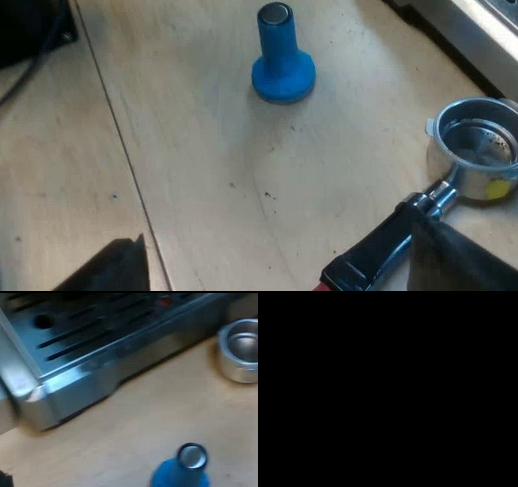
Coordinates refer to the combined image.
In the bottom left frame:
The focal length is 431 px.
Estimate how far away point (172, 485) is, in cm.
35.4
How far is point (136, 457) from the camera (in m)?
0.392
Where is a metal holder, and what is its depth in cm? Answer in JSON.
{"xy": [248, 348], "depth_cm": 44.2}
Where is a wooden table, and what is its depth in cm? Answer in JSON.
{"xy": [100, 434], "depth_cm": 39.9}
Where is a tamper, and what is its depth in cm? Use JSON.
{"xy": [180, 481], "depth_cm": 33.8}
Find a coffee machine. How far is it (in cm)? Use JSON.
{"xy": [121, 313], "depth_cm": 40.3}
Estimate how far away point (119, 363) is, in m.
0.384
